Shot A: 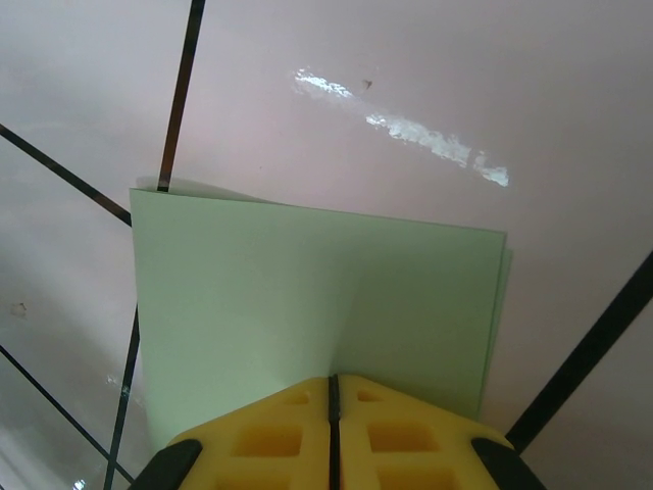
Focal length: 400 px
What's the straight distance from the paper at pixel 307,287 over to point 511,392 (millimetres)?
46
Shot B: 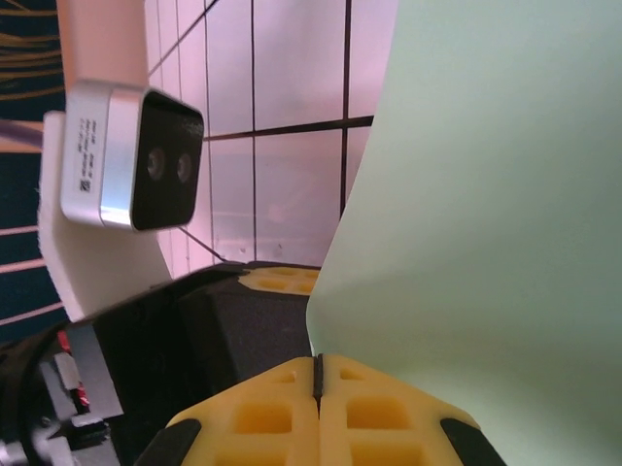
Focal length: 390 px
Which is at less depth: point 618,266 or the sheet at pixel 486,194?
point 618,266
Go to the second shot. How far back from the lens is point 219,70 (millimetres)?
293
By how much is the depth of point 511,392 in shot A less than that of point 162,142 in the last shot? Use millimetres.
46
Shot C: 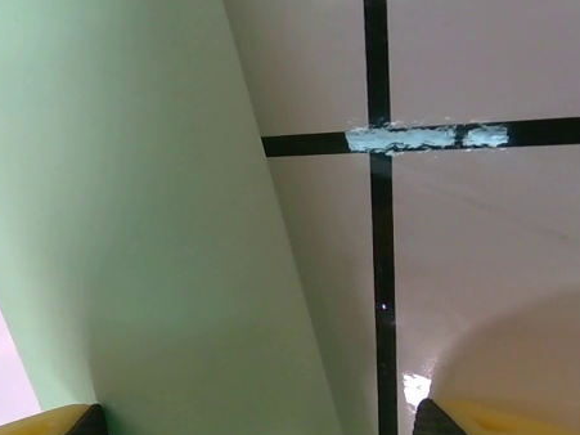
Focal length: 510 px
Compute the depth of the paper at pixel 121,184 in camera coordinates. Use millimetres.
93
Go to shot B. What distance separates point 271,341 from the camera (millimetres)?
107
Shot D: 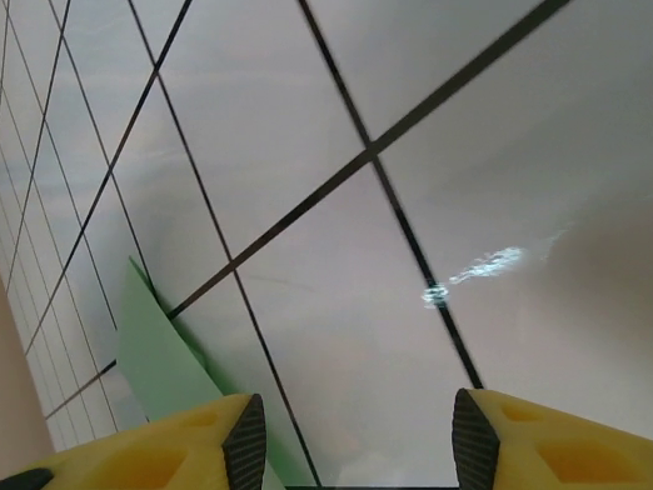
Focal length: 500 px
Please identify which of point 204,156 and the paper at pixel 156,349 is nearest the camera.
point 204,156
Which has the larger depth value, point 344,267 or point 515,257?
point 344,267
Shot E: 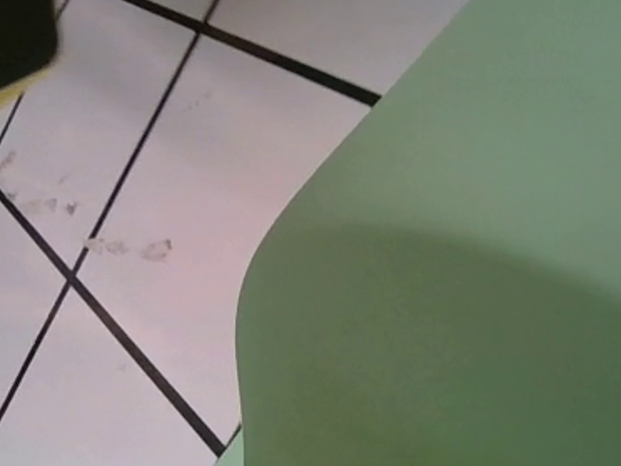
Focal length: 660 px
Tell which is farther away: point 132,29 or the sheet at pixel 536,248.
point 132,29
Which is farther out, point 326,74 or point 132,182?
point 132,182
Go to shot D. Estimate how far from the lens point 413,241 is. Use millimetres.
136
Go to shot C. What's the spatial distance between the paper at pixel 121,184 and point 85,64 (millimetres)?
23
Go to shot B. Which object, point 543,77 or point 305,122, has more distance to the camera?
point 305,122
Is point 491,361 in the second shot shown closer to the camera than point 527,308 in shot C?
No
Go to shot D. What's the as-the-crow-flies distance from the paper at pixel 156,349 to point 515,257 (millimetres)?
255
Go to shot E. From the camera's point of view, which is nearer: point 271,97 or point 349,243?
point 349,243
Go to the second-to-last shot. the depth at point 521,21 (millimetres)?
100
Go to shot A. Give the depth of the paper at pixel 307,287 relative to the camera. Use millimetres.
92
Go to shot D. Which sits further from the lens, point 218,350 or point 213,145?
point 218,350
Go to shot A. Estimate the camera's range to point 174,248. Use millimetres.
109
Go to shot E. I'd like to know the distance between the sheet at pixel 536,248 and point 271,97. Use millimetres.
95
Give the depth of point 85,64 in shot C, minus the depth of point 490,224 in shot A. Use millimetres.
21
